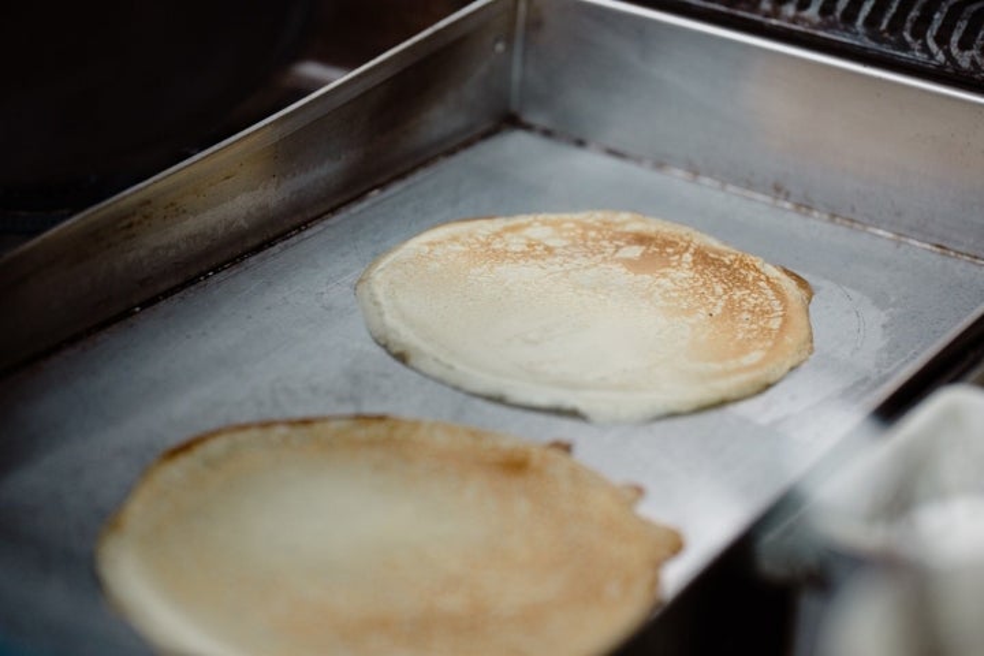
End to end, the round golden crepe located at (586, 315) spans about 7.5 inches.
The range from the camera to the round golden crepe located at (586, 315) is 31.6 inches.
